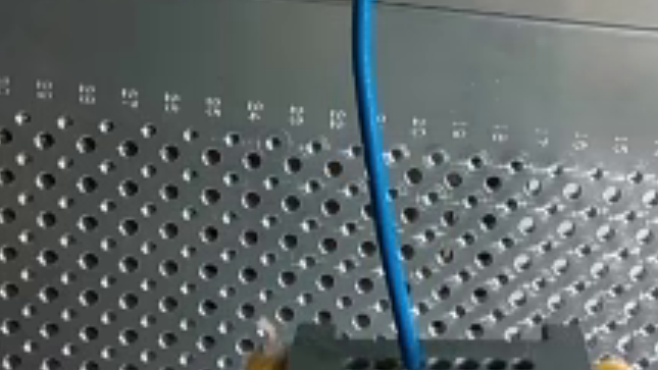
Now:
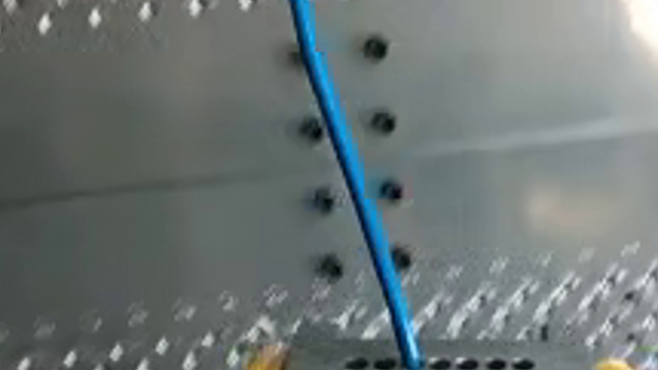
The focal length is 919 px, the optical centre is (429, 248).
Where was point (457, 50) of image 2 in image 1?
out of view
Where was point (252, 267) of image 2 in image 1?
out of view
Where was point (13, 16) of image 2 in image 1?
out of view
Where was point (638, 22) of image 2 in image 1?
out of view
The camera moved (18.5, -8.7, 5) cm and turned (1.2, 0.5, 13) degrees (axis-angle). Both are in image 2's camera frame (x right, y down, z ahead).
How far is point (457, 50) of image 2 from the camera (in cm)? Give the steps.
Same point in image 1: out of view, so can't triangulate
Estimated depth ≈ 38.3 cm
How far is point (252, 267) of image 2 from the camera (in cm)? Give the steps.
Same point in image 1: out of view, so can't triangulate
Estimated depth ≈ 40.2 cm
